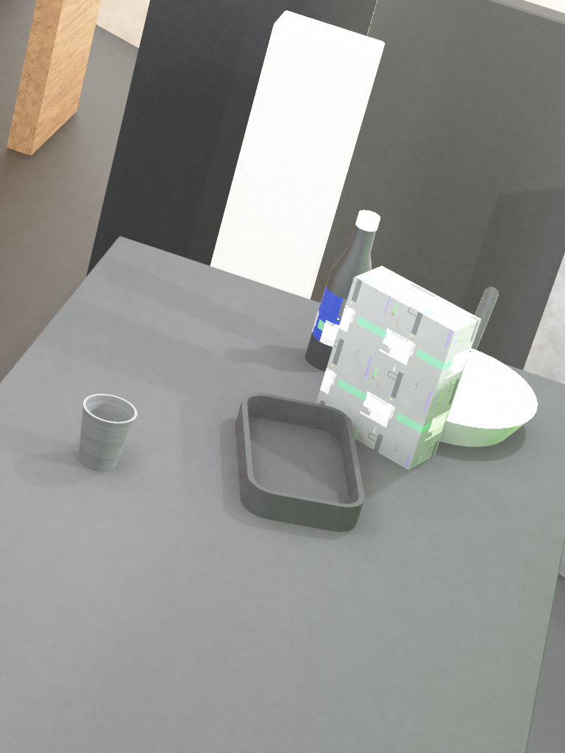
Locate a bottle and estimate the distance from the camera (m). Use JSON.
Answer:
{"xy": [340, 289], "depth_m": 2.701}

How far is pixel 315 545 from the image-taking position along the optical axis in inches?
93.01

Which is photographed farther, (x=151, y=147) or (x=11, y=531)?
(x=151, y=147)

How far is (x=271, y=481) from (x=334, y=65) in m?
1.52

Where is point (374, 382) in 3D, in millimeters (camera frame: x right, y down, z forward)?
(120, 7, 2569)

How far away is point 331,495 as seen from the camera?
2.47m

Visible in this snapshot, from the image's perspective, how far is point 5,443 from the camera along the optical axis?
2.38 m

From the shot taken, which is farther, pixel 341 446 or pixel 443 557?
pixel 341 446

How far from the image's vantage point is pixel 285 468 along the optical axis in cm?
249.5

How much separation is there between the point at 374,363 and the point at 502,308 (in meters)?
1.65

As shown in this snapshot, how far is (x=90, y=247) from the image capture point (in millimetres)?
4786

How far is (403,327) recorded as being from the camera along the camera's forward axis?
252.1cm

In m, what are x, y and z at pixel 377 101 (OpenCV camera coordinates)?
(0.194, -0.561, 4.035)

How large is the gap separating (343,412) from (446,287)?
162.3 centimetres

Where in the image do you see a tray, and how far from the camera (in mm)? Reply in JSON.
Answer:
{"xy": [298, 462], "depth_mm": 2516}

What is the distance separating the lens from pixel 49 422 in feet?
8.05

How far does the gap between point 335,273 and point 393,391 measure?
9.03 inches

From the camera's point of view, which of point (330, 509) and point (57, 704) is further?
point (330, 509)

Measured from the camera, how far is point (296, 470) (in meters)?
2.50
